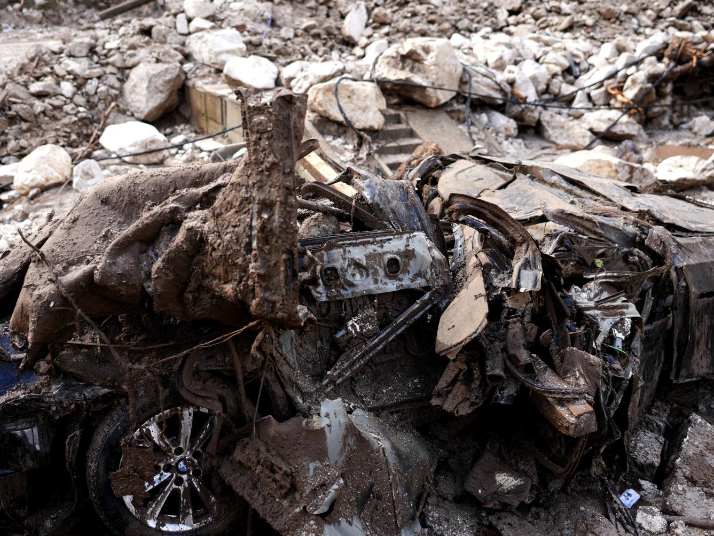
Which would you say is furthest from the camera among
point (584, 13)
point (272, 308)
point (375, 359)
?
point (584, 13)

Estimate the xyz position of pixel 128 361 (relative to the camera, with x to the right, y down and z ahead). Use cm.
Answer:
(-126, 52, 359)

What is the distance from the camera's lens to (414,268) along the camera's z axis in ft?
13.9

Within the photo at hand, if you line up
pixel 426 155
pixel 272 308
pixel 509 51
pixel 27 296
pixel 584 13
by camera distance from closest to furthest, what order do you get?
pixel 272 308, pixel 27 296, pixel 426 155, pixel 509 51, pixel 584 13

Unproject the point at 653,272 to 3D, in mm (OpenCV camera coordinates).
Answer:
(2077, 34, 4692)

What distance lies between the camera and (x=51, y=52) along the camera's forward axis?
11.3m

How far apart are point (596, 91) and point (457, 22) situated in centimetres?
377

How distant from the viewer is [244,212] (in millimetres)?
2973

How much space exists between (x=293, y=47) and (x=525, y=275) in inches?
381

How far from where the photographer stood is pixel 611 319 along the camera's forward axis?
4.45m

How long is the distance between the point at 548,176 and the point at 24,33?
11.7 metres

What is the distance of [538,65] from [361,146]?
180 inches

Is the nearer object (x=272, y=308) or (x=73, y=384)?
(x=272, y=308)

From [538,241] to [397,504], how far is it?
2130 mm

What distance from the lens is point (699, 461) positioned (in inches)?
196

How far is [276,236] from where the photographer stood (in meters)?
2.91

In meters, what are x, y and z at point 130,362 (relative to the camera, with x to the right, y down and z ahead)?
(-1.25, 0.52, 3.60)

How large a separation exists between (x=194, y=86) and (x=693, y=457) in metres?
9.15

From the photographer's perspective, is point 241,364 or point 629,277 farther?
point 629,277

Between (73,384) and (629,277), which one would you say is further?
(629,277)

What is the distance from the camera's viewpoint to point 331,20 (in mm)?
13821

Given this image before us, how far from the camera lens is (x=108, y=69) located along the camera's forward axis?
37.3 feet

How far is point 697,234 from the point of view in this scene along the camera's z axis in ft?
17.6
